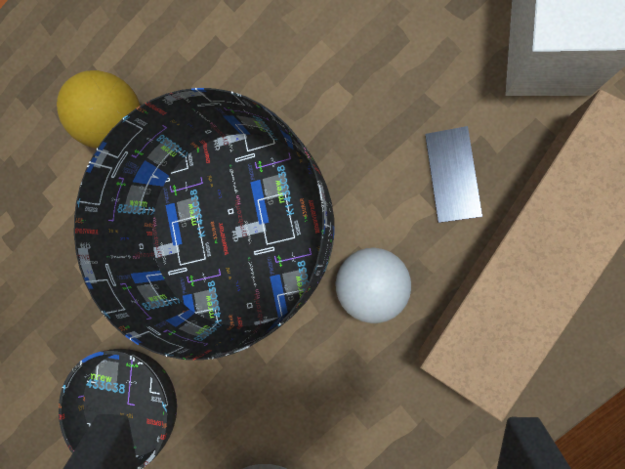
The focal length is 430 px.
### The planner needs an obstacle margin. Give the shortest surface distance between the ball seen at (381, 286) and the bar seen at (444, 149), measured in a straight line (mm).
45

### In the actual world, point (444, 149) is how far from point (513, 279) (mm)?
118

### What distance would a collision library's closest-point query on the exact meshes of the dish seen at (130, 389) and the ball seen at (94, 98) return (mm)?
177

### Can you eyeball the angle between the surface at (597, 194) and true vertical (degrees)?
90

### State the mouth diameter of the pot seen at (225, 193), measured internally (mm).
185

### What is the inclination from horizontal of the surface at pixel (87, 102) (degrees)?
23

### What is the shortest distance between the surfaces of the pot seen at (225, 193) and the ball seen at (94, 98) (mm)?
33

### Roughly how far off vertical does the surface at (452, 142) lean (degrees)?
90

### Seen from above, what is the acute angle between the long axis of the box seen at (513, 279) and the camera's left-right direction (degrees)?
58

